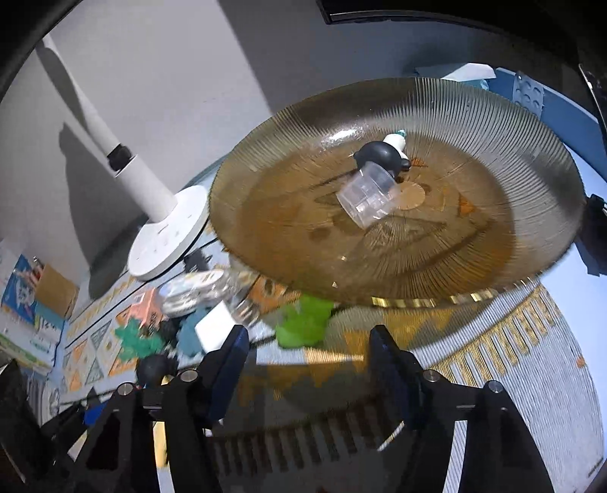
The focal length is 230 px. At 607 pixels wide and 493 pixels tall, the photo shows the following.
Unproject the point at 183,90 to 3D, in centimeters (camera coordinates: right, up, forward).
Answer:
(-17.0, 24.8, 22.0)

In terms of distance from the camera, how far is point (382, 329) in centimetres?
10.6

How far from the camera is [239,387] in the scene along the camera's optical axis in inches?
5.40

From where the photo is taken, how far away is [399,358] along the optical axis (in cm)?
8.3

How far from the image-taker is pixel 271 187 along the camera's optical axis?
0.655 ft

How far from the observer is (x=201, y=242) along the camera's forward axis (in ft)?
0.79

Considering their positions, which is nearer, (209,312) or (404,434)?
(404,434)

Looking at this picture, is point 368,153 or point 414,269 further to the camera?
point 368,153

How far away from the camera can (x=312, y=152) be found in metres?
0.22

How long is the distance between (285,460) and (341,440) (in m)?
0.04

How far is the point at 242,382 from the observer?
13.9cm

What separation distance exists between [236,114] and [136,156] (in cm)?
15.4

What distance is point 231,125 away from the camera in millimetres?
288

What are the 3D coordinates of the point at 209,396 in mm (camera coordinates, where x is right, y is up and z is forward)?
(-34, -45, 68)

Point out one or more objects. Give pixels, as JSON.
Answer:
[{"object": "amber ribbed glass plate", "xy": [398, 258]}, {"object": "clear plastic cup", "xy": [368, 197]}]

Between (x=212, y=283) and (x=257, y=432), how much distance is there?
106mm

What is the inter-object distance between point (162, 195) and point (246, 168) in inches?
6.69
